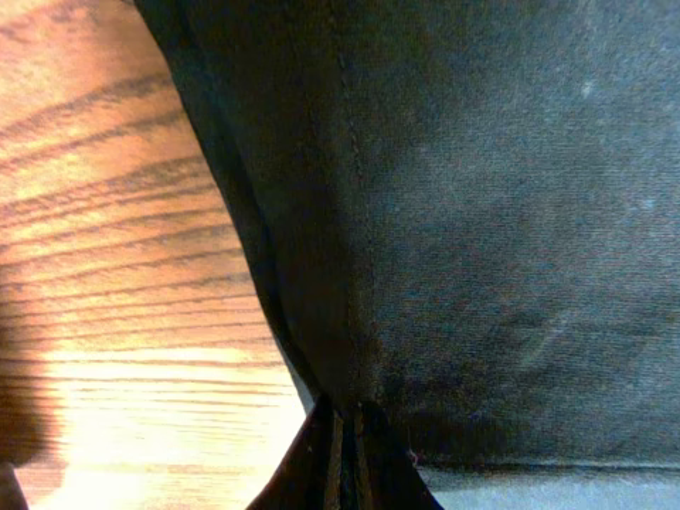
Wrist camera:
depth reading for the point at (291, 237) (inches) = 4.2
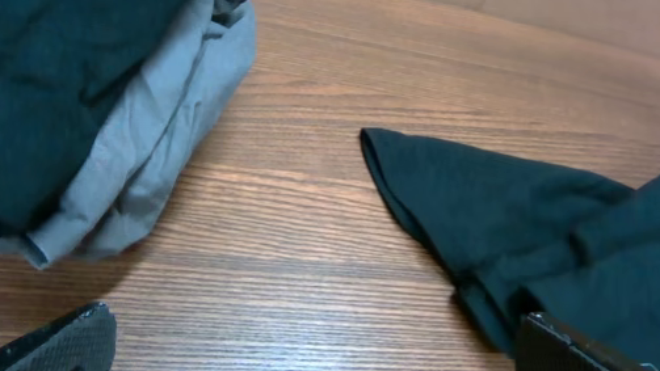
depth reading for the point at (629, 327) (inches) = 10.7
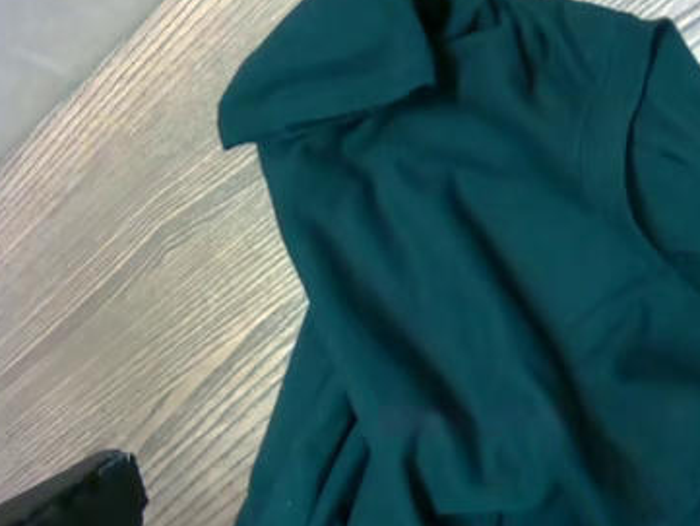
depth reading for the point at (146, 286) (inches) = 17.7
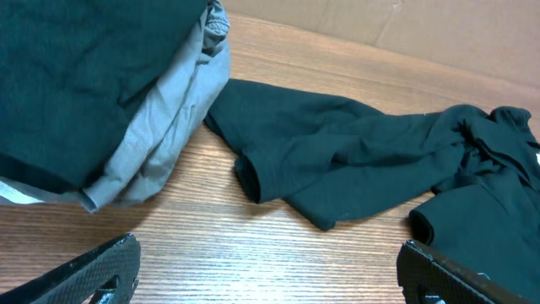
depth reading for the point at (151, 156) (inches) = 7.2
